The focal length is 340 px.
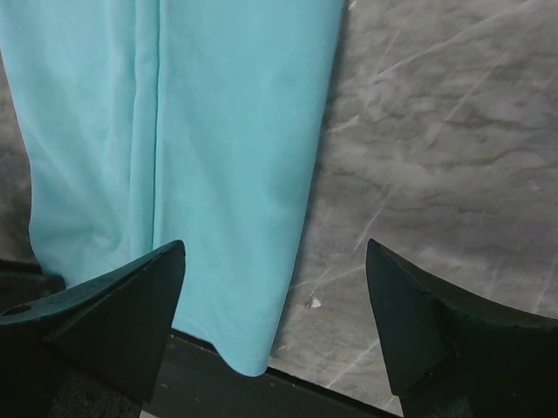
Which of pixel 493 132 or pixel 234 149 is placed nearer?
pixel 493 132

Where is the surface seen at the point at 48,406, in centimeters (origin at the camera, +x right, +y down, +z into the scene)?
(-4.8, 4.0, 6.9)

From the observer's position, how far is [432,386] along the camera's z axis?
0.263 ft

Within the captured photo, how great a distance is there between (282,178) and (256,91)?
4.9 centimetres

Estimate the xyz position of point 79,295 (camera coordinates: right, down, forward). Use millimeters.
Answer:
(-52, 22, 86)

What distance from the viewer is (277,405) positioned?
27.0 centimetres

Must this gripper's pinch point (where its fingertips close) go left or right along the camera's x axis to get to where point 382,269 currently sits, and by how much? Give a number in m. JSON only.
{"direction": "right", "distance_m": 0.040}

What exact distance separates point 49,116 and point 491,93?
27.5cm

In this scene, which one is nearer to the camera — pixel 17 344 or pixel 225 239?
pixel 17 344

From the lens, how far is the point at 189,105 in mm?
200

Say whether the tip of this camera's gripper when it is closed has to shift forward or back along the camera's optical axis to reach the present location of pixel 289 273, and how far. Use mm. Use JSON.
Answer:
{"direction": "forward", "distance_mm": 62}

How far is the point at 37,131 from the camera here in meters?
0.251

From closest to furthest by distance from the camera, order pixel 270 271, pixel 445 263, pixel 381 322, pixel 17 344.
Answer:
pixel 17 344
pixel 381 322
pixel 445 263
pixel 270 271

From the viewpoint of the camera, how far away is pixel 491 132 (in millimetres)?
153

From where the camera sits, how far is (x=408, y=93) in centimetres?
15.9

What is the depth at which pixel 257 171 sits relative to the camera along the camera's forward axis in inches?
7.90

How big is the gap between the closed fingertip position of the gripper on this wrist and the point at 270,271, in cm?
7.2

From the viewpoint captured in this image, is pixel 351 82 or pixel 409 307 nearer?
pixel 409 307

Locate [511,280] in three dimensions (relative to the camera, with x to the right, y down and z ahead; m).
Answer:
(0.116, 0.038, 0.175)

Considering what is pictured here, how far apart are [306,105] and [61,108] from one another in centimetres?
17.7

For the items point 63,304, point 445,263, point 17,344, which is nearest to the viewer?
point 17,344

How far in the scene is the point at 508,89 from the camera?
0.145 metres

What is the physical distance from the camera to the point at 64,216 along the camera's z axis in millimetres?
269

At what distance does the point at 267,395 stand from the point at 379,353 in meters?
0.106

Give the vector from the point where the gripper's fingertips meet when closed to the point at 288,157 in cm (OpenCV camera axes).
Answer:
(0.7, -4.6, 4.1)

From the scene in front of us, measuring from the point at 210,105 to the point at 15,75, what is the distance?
157 millimetres

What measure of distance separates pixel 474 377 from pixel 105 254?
28.1 centimetres
